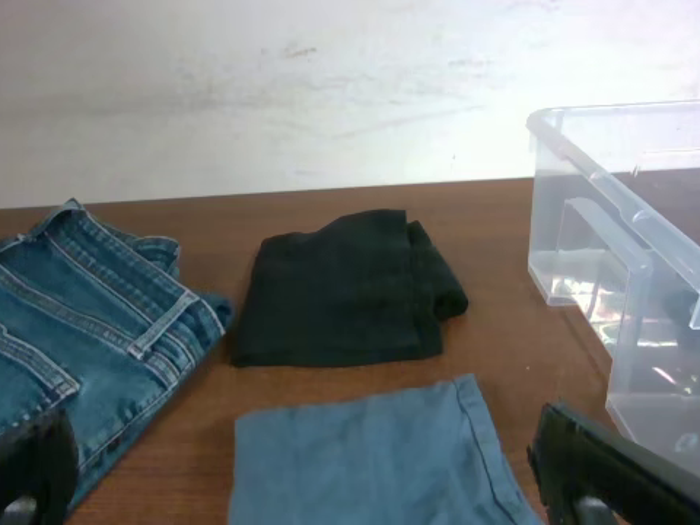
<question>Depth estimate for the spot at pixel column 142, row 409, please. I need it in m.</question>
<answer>The camera is 0.288 m from the spot at pixel column 142, row 409.</answer>
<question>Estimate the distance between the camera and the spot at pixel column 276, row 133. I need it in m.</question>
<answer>Roughly 0.588 m.</answer>
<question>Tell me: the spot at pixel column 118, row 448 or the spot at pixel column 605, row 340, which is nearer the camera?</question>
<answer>The spot at pixel column 118, row 448 is nearer the lens.</answer>
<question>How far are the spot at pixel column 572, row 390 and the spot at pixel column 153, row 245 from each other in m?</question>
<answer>Approximately 0.342 m.</answer>
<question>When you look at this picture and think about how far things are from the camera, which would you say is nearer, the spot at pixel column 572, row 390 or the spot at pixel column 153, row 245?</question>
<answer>Closer: the spot at pixel column 572, row 390</answer>
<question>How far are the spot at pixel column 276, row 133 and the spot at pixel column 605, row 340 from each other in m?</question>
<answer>About 0.421 m apart.</answer>
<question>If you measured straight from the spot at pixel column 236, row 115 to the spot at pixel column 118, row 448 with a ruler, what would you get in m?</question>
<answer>That's roughly 0.419 m.</answer>
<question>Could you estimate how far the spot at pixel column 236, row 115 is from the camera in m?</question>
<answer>Close to 0.575 m.</answer>
